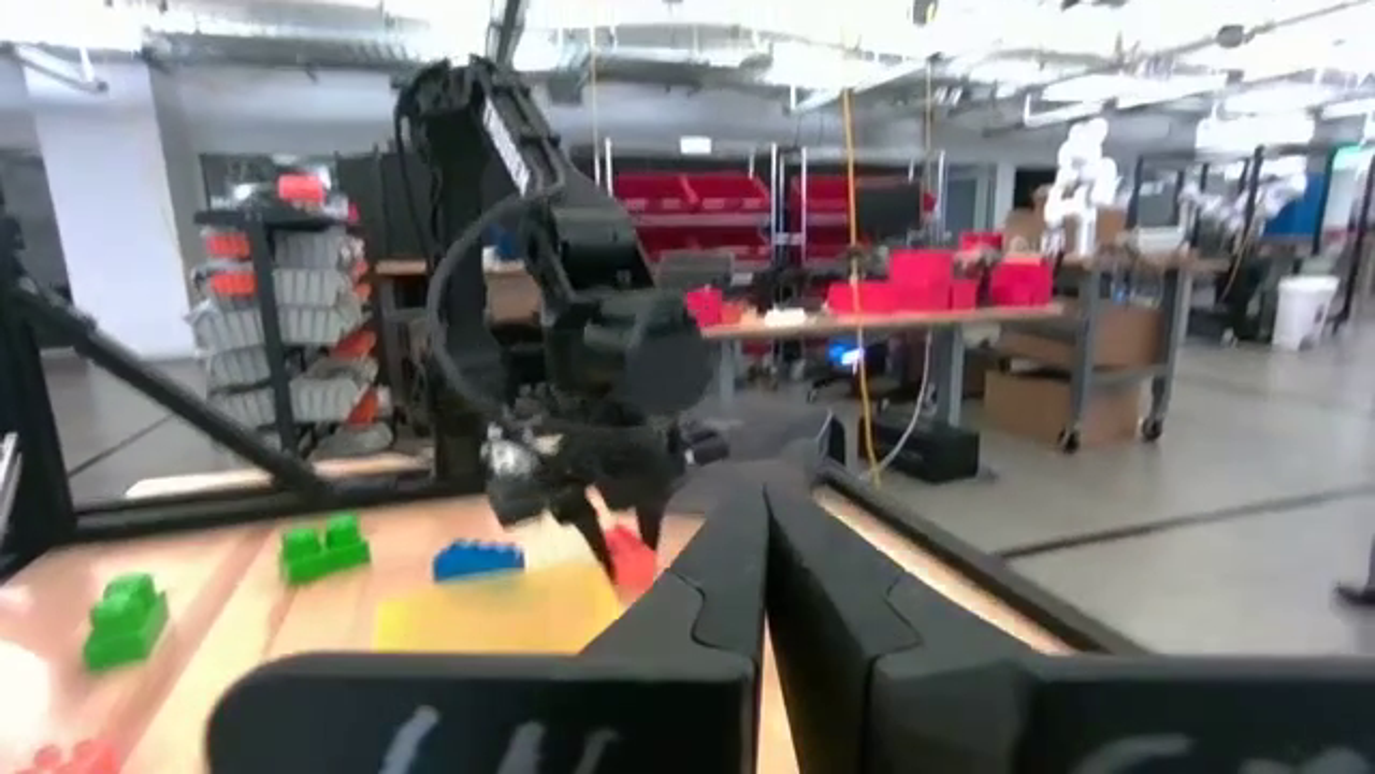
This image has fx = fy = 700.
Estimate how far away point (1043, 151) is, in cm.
512.3
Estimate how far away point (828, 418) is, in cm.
69.3
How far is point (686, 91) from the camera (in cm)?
482.7
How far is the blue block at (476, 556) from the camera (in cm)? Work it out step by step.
Physical size ≈ 6.6 cm
Edge pixels: (433, 563), (518, 550)
Size in the image = √((518 - 433)² + (563 - 550)²) = 86 px
Depth = focal length × physical size / size in the image = 700 × 6.6 / 86 = 53.7 cm
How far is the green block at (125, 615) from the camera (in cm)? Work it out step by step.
Physical size ≈ 5.6 cm
Edge pixels: (125, 577), (125, 663)
Size in the image = 663 - 577 = 86 px
Depth = focal length × physical size / size in the image = 700 × 5.6 / 86 = 45.6 cm
